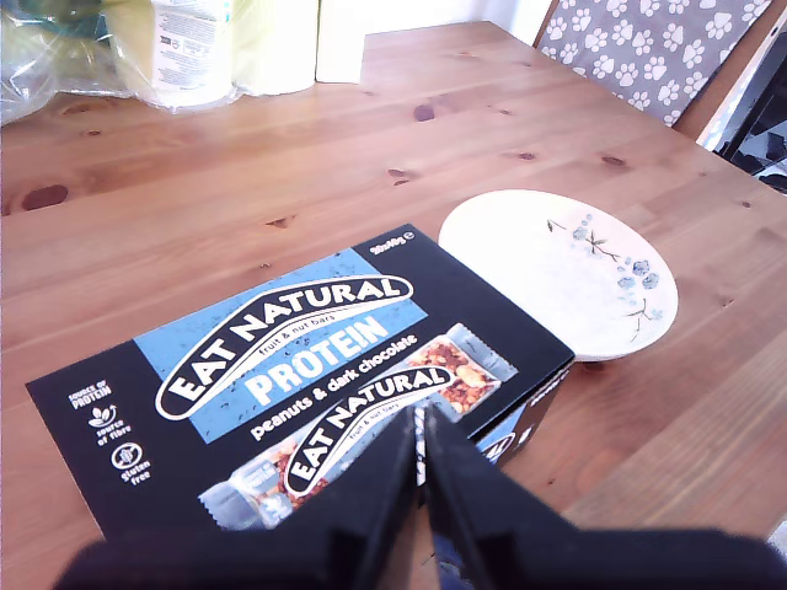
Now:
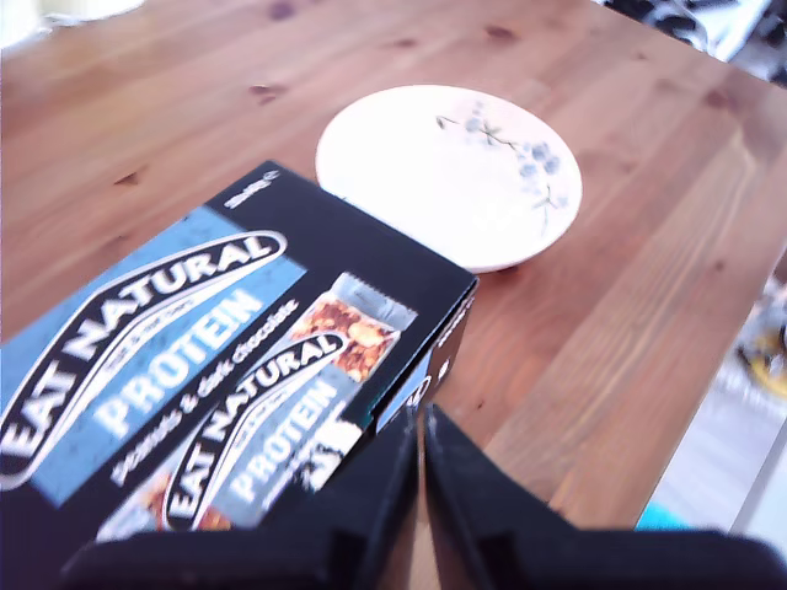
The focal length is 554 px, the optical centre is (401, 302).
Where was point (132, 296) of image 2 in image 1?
[289, 303]
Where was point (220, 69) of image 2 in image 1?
[368, 151]
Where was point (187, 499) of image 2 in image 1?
[306, 467]
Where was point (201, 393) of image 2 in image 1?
[330, 388]
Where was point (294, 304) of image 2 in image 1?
[414, 338]
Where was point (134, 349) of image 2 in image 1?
[284, 343]
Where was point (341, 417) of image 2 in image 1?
hidden
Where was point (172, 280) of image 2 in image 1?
[321, 298]
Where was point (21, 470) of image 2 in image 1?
[184, 408]
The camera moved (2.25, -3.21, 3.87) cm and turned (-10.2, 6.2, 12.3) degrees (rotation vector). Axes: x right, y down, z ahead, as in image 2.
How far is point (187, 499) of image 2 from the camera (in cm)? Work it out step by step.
Match in image 1: (306, 467)
Lens distortion: small
Without the rotation = (306, 467) rotated by (10.2, -6.2, -12.3) degrees = (275, 389)
Disparity in y = 389 − 499 = -110 px
Pixels from centre = 389 − 302 = 87 px
Depth = (focal length × move down − pixels from centre × move ahead) ÷ disparity = (554 × (-3.21) − 87 × 3.87) ÷ (-110) = (-1778.34 − 336.69) ÷ (-110) = -2115.03 ÷ (-110) = 19.2 cm
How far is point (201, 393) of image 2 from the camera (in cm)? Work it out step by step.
Match in image 1: (330, 388)
Lens distortion: small
Without the rotation = (330, 388) rotated by (10.2, -6.2, -12.3) degrees = (279, 310)
Disparity in y = 310 − 393 = -83 px
Pixels from centre = 310 − 302 = 8 px
Depth = (focal length × move down − pixels from centre × move ahead) ÷ disparity = (554 × (-3.21) − 8 × 3.87) ÷ (-83) = (-1778.34 − 30.96) ÷ (-83) = -1809.3 ÷ (-83) = 21.8 cm
